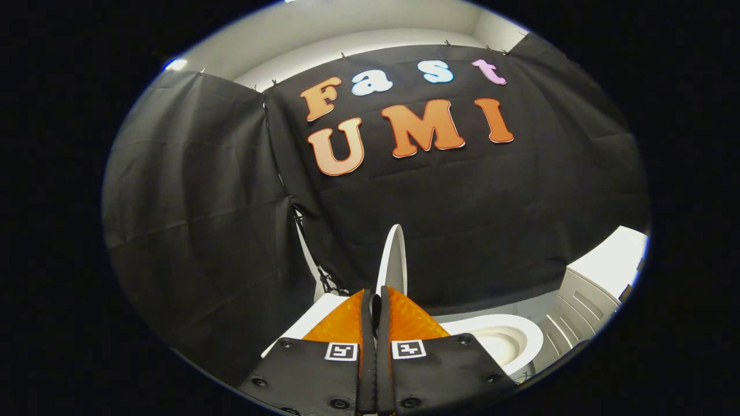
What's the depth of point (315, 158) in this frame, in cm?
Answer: 113.4cm
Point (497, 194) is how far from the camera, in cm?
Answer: 89.2cm
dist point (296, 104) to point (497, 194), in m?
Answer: 1.496m
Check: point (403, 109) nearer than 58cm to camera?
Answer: No
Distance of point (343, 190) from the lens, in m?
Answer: 1.146m
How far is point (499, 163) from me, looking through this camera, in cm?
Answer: 85.1cm
